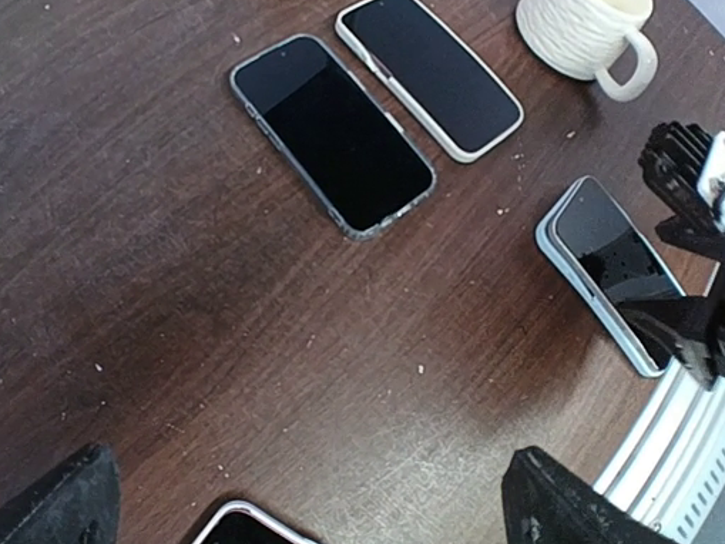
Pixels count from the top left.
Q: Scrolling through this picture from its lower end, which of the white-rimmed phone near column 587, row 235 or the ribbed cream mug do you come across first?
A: the white-rimmed phone
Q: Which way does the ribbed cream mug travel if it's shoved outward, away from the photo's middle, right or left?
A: right
